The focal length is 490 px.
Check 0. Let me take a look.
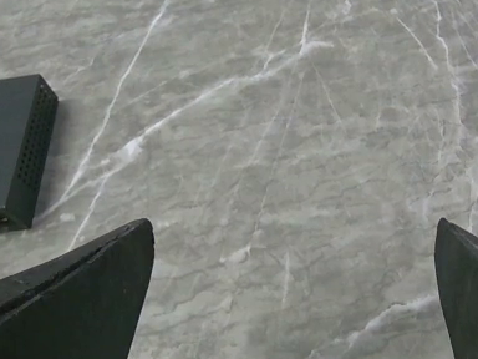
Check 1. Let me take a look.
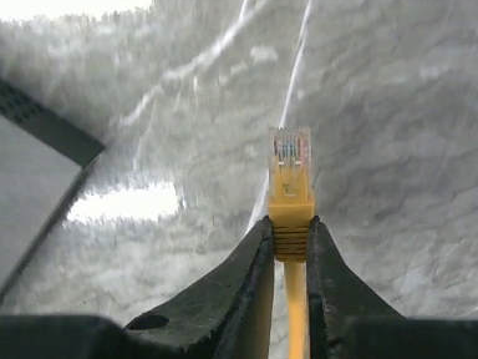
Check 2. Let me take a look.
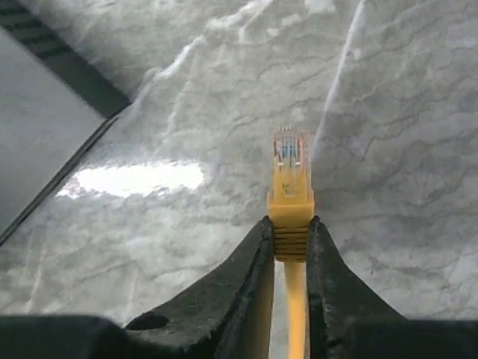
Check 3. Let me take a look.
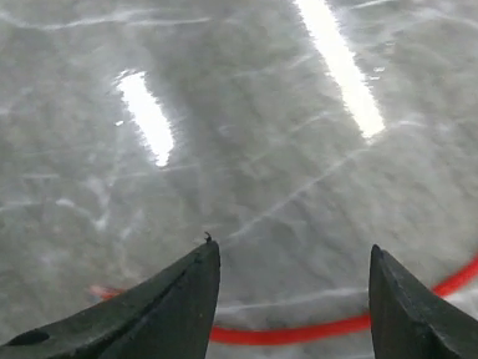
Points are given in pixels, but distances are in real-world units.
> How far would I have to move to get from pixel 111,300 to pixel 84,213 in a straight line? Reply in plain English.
That's roughly 14.8 cm.
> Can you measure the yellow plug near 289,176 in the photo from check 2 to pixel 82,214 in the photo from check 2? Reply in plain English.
My estimate is 7.7 cm.
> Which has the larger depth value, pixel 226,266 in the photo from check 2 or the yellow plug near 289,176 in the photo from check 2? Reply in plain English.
The yellow plug near 289,176 in the photo from check 2 lies farther out.
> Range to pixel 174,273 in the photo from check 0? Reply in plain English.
About 26.3 cm from the camera.
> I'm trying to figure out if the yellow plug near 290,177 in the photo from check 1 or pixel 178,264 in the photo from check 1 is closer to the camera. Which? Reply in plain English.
Pretty sure it's the yellow plug near 290,177 in the photo from check 1.
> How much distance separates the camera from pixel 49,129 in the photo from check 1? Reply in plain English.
Close to 16.1 cm.
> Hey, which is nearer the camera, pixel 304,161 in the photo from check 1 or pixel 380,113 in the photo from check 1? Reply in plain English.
Pixel 304,161 in the photo from check 1 is nearer.
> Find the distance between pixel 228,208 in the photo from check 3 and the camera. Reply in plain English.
I'd say 22.0 cm.
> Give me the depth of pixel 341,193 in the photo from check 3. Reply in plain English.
I'd estimate 21.1 cm.
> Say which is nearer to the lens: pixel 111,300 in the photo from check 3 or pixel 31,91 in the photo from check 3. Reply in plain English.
Pixel 111,300 in the photo from check 3.
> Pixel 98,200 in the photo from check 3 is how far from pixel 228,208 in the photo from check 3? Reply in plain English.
Around 5.8 cm.
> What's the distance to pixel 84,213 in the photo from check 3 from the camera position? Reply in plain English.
Its depth is about 23.0 cm.
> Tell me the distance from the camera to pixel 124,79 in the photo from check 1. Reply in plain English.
Roughly 16.9 cm from the viewpoint.
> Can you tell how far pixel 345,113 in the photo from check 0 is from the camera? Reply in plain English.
The camera is 29.7 cm from pixel 345,113 in the photo from check 0.
